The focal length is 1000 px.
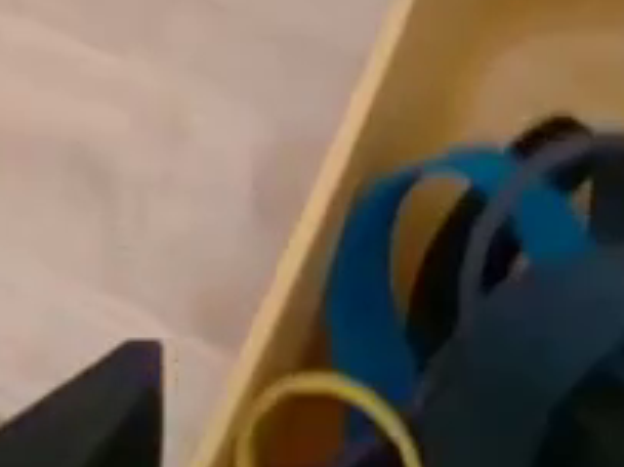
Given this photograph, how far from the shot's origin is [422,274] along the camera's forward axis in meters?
0.170

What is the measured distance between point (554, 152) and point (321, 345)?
4.7 centimetres

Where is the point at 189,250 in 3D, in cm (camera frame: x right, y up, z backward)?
(-2.5, -0.3, -19.7)

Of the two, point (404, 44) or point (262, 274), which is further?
point (262, 274)

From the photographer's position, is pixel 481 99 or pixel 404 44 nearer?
pixel 404 44

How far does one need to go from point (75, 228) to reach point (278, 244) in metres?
0.042

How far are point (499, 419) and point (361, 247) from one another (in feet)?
0.195

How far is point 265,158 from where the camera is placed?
0.198 metres

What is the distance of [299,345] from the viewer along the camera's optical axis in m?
0.153

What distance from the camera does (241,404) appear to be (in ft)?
0.462

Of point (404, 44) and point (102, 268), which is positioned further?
point (102, 268)

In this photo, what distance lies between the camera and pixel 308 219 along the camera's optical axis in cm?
14.1

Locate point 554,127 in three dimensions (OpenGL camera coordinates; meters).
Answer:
(0.040, 0.018, -0.168)

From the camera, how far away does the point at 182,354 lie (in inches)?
7.65

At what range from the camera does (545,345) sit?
0.098 m

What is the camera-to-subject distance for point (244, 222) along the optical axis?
0.645 ft

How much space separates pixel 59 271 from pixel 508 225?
0.322 ft

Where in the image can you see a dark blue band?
(573, 364)
